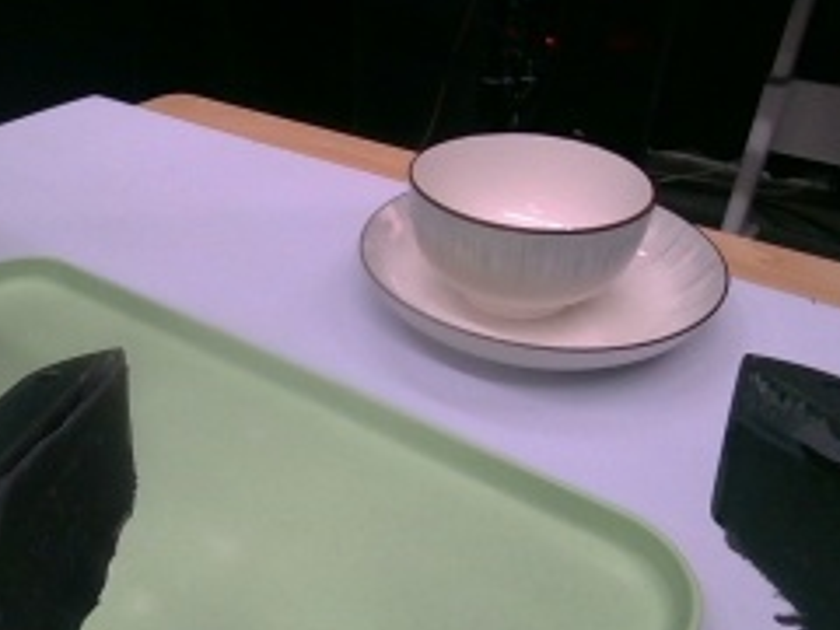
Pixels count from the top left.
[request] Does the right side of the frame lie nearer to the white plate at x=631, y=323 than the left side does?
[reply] yes
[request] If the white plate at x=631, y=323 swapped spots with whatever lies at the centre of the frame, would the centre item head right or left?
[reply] right
